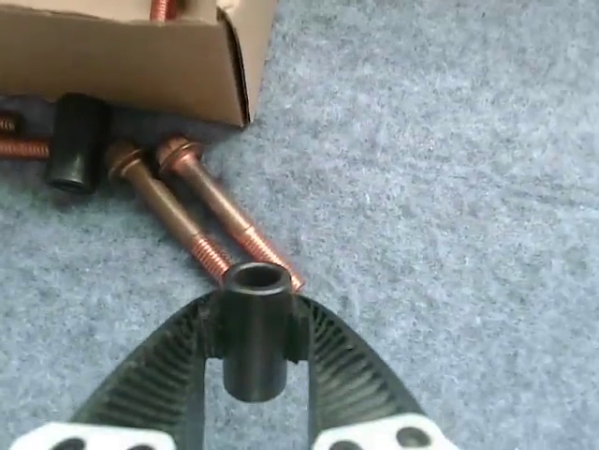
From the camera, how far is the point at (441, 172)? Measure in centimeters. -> 17.2 cm.
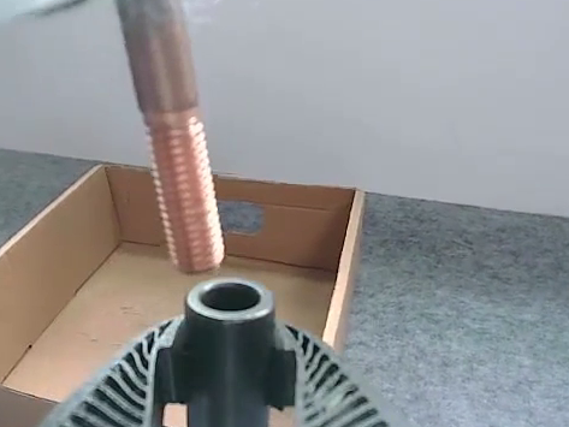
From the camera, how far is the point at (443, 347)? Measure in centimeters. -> 32.2 cm.
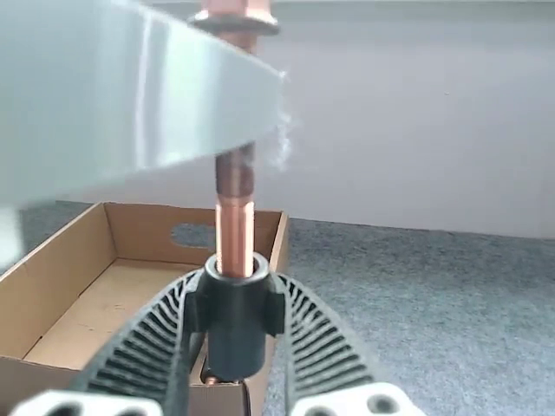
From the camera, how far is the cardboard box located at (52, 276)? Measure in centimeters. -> 32.0 cm.
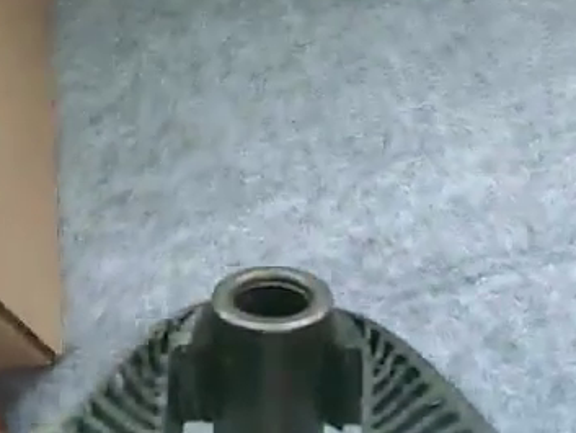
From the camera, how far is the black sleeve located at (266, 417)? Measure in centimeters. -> 11.4 cm.
